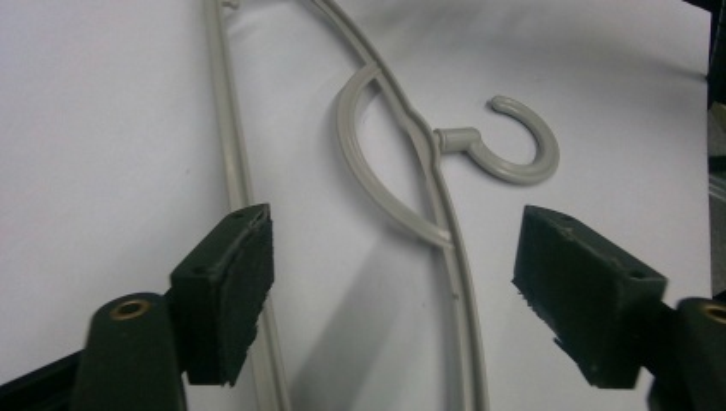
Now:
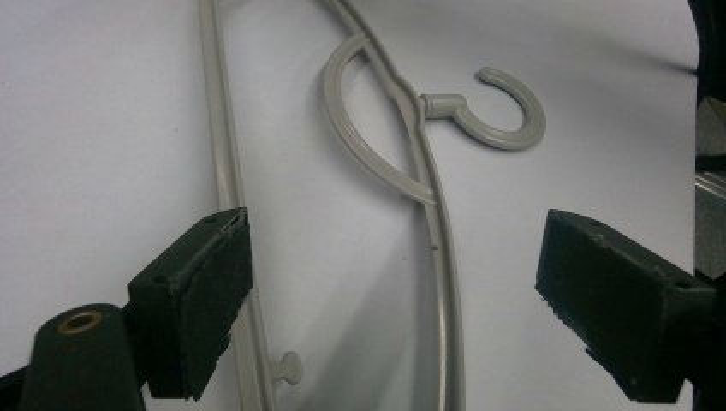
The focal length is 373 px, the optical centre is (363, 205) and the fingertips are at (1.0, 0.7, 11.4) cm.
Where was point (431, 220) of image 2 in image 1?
[450, 266]
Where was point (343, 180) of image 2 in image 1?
[359, 224]
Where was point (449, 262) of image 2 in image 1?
[471, 312]
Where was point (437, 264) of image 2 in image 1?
[459, 314]
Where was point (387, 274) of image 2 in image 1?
[407, 322]
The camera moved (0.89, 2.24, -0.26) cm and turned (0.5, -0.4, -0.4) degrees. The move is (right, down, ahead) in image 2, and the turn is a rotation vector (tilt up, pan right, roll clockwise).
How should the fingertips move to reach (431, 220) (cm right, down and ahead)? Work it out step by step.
In image 1: (450, 266)
Lens distortion: small
Corrected for the turn = (450, 266) rotated by (-0.5, 0.4, 0.4) degrees = (452, 270)
Shift in y = 270 − 220 = 50 px
Pixels from centre = 270 − 205 = 65 px
Depth = (focal length × move down − pixels from centre × move ahead) ÷ shift = (373 × 2.24 − 65 × (-0.26)) ÷ 50 = (835.52 − (-16.9)) ÷ 50 = 852.42 ÷ 50 = 17.0 cm
Right of the camera = (x − centre x) × depth ÷ focal length = (431 − 363) × 17.0 ÷ 373 = 3.1 cm
Down from the camera = (y − centre y) × depth ÷ focal length = (220 − 205) × 17.0 ÷ 373 = 0.7 cm
Offset = (right, down, depth) − fingertips = (3.1, 0.7, 17.0) − (1.0, 0.7, 11.4) = (2.1, 0.0, 5.6) cm
Between the fingers? no
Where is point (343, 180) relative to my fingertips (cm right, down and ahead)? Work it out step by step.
In image 1: (359, 224)
Lens distortion: small
Corrected for the turn = (359, 224) rotated by (-0.5, 0.4, 0.4) degrees = (361, 227)
Shift in y = 227 − 180 = 47 px
Pixels from centre = 227 − 205 = 22 px
Depth = (focal length × move down − pixels from centre × move ahead) ÷ shift = (373 × 2.24 − 22 × (-0.26)) ÷ 47 = (835.52 − (-5.72)) ÷ 47 = 841.24 ÷ 47 = 17.9 cm
Right of the camera = (x − centre x) × depth ÷ focal length = (343 − 363) × 17.9 ÷ 373 = -1.0 cm
Down from the camera = (y − centre y) × depth ÷ focal length = (180 − 205) × 17.9 ÷ 373 = -1.2 cm
Offset = (right, down, depth) − fingertips = (-1.0, -1.2, 17.9) − (1.0, 0.7, 11.4) = (-2.0, -1.9, 6.5) cm
Between the fingers? no
